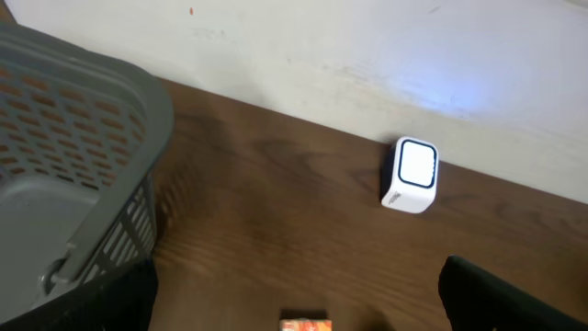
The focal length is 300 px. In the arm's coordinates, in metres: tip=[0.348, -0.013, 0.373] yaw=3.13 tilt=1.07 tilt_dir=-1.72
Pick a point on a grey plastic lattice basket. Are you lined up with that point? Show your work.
Grey plastic lattice basket: pixel (68, 134)
Spot straight below the gripper: below the image
Offset right in the image ≈ -0.224 m
Offset up in the image ≈ 0.205 m
Image right, in the arm's axes = (cos(yaw), sin(yaw)) = (cos(3.13), sin(3.13)) = (-1.000, 0.012)
Image up, in the arm's axes = (-sin(yaw), cos(yaw)) = (-0.012, -1.000)
Move = offset right × image right + offset up × image up = -0.224 × (-1.000, 0.012) + 0.205 × (-0.012, -1.000) = (0.222, -0.208) m
Goal = tip + move = (0.348, -0.013) + (0.222, -0.208) = (0.570, -0.221) m
Length of the move = √(0.222² + (-0.208)²) = 0.304 m
Lined up (within 0.02 m)? 0.304 ≥ 0.02, so no
